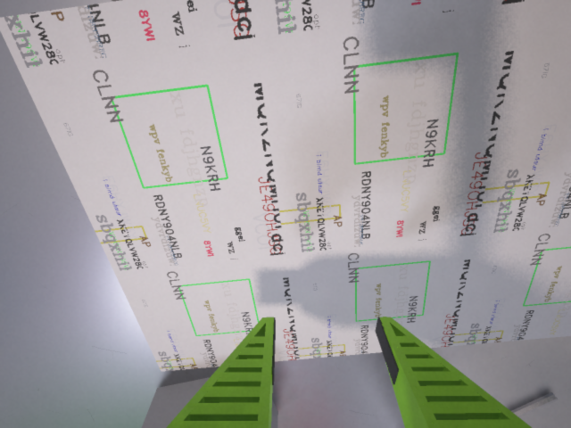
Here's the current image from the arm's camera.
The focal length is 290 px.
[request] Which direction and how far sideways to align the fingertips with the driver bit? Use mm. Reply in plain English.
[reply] Should be 174 millimetres to the right.
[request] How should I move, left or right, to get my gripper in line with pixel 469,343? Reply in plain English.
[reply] Right, that's it.
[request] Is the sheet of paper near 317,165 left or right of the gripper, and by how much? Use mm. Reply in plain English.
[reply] Close to 3 millimetres to the left.
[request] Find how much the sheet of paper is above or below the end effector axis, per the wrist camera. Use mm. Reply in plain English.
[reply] A correction of 62 millimetres up.
